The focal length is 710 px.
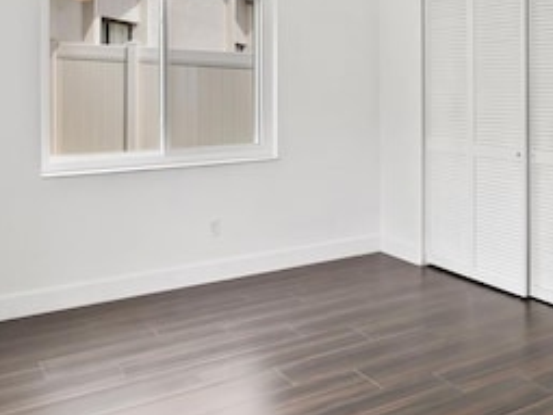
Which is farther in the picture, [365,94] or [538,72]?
[365,94]

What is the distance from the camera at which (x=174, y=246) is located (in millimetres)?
4738

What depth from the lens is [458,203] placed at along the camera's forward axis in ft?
15.8

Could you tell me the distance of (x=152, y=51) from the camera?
4.59 metres

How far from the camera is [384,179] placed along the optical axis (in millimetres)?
5453

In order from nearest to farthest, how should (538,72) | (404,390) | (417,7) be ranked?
1. (404,390)
2. (538,72)
3. (417,7)

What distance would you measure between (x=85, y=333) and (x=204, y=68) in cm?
185

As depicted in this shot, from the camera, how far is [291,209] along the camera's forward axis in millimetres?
5133

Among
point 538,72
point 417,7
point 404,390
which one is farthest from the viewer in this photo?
point 417,7

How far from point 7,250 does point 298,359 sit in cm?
183

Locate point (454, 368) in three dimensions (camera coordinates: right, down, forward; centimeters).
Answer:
(84, 74, 339)

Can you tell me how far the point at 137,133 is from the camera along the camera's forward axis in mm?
4613

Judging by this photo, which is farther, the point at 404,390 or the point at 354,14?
the point at 354,14

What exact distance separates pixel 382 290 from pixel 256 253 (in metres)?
0.94

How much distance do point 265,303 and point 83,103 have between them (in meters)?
1.64

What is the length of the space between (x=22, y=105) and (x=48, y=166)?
0.38 m

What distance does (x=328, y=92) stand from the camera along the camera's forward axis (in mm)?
5145

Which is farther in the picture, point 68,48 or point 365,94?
point 365,94

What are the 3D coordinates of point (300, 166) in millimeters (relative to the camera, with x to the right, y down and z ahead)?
(180, -306, 5113)

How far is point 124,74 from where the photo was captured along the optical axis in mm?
4533

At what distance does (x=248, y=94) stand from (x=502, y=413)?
284 centimetres

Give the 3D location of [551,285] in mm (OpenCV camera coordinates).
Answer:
(1655, 463, 4209)

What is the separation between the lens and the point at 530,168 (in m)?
4.24
